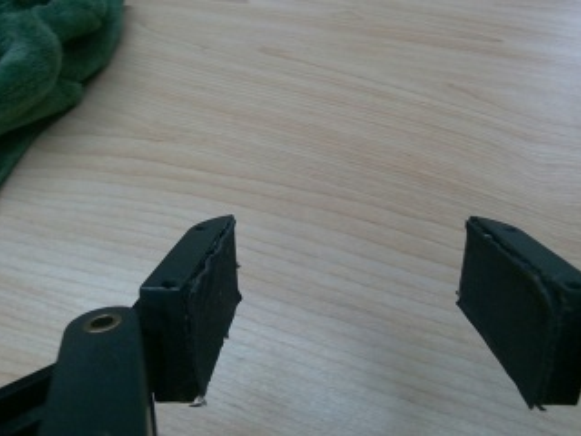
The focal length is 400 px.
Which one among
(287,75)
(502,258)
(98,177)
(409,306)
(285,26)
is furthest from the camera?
(285,26)

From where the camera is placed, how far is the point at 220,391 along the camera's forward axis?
0.425ft

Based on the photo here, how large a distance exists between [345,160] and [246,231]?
5.9 cm

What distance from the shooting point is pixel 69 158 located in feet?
0.651

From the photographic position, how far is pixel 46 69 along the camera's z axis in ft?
0.637

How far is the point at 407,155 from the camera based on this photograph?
0.612ft

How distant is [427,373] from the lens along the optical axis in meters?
0.128

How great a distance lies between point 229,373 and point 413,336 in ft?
0.209

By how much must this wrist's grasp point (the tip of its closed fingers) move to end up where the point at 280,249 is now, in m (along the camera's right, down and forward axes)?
(-0.020, 0.006, 0.048)

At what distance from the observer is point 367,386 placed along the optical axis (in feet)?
0.417

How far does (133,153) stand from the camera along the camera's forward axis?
0.650ft

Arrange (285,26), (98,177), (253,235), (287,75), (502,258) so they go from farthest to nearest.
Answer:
(285,26)
(287,75)
(98,177)
(253,235)
(502,258)

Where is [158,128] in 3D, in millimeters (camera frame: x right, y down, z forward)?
(-68, -46, 208)

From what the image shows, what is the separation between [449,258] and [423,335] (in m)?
0.034

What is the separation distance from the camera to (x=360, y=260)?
0.507ft

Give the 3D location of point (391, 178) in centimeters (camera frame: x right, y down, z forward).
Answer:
(4.6, -1.8, 17.8)

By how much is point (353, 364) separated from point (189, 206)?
9.6cm

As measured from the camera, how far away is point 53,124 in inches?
8.45

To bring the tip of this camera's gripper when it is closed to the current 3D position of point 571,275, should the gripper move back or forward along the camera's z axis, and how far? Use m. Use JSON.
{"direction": "back", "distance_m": 0.045}

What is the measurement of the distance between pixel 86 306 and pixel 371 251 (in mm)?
110

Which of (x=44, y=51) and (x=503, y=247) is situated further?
(x=44, y=51)

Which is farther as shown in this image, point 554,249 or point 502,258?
point 554,249

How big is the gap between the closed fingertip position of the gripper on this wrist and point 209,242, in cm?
4.2

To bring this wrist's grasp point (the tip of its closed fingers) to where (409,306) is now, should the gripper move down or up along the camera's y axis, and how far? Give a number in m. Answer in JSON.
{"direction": "down", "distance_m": 0.026}

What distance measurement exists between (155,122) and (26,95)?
0.186 feet

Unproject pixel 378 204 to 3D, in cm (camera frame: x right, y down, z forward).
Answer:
(3.9, -0.6, 17.0)

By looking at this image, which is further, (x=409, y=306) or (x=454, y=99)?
(x=454, y=99)
